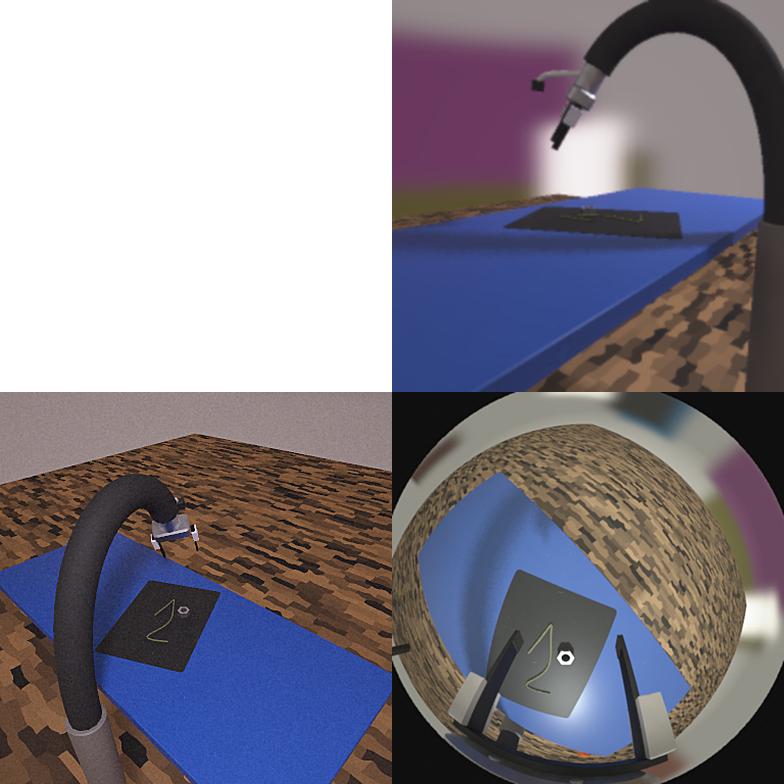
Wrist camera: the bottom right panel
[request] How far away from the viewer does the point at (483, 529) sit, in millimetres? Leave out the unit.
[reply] 262
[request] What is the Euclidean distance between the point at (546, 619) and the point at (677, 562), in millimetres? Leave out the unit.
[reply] 1754
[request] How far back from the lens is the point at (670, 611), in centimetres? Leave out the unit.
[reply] 130.3
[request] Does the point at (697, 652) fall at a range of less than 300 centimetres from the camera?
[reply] yes
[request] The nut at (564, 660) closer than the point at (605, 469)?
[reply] yes
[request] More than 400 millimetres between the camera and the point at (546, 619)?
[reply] no
